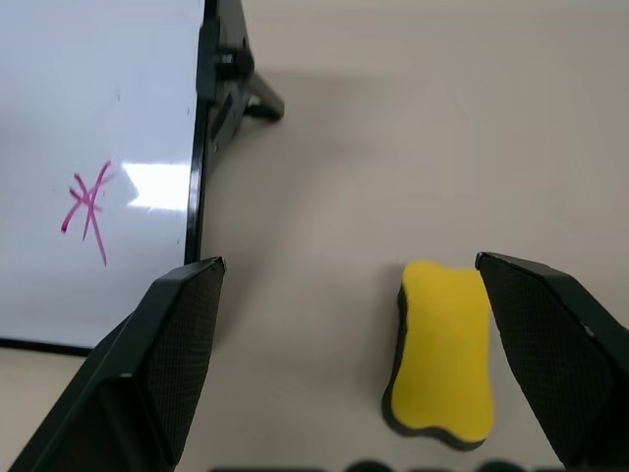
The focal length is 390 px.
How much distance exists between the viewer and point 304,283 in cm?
21.2

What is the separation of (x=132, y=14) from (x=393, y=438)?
222mm

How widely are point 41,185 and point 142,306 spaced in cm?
12.9

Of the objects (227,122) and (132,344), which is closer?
(132,344)

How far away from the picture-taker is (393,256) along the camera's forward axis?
21.7 centimetres

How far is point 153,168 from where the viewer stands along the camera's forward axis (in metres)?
0.159

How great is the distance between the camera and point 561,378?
7.0 centimetres

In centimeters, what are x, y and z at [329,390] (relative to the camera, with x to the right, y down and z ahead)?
(1.0, 7.8, 19.4)

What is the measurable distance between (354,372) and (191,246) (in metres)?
0.104

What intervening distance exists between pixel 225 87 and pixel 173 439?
145mm

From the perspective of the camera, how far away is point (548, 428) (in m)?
0.074

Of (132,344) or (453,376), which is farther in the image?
(453,376)

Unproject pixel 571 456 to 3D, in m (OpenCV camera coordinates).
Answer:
(0.046, 0.039, 0.067)

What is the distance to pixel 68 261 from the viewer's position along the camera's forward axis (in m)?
0.163

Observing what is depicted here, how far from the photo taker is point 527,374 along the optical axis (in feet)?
0.265

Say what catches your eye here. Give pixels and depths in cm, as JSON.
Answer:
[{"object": "yellow eraser", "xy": [440, 349], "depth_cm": 17.3}]

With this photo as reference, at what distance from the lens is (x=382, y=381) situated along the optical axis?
0.197 m
